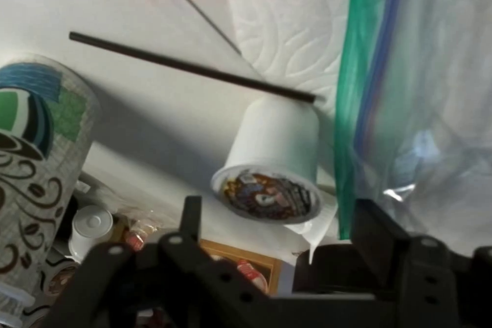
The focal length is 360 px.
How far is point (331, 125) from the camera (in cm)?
17.7
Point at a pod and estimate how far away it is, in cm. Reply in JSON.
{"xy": [279, 131], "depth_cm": 15.3}
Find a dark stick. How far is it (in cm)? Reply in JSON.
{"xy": [193, 68], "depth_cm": 16.8}
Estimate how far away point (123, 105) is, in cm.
21.0
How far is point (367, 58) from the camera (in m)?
0.135
